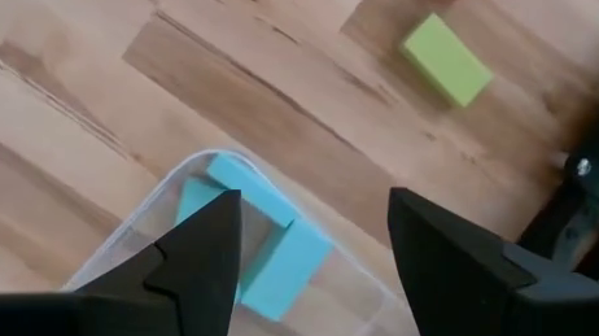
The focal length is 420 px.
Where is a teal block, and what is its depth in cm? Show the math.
Location: (227, 170)
Opposite edges: (212, 160), (293, 218)
Apparent span = √((293 − 212)² + (218 − 160)²) = 100 px
Real span ≈ 6.2 cm
Distance from the camera = focal length × real span / apparent span = 420 × 6.2 / 100 = 26.0 cm
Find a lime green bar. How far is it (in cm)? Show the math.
Location: (434, 48)
Opposite edges: (416, 30), (477, 94)
Apparent span = √((477 − 416)² + (94 − 30)²) = 88 px
Real span ≈ 6.0 cm
Distance from the camera = focal length × real span / apparent span = 420 × 6.0 / 88 = 28.6 cm
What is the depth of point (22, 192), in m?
0.270
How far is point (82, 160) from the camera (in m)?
0.272
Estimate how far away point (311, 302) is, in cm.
30.3
